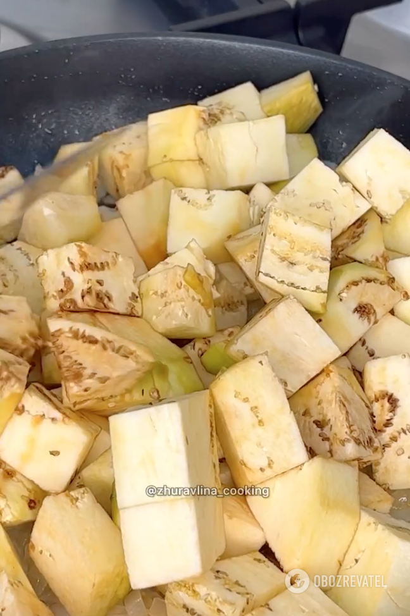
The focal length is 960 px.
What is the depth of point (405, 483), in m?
0.26
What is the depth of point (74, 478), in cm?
24.4
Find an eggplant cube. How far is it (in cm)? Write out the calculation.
Position in the image: (255, 422)
Opposite edges: (240, 362), (268, 478)
Apparent span = √((268 − 240)² + (478 − 362)²) = 119 px
Real span ≈ 2.9 cm
Depth = focal length × real span ÷ apparent span = 960 × 2.9 ÷ 119 = 23.4 cm
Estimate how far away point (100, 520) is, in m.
0.23
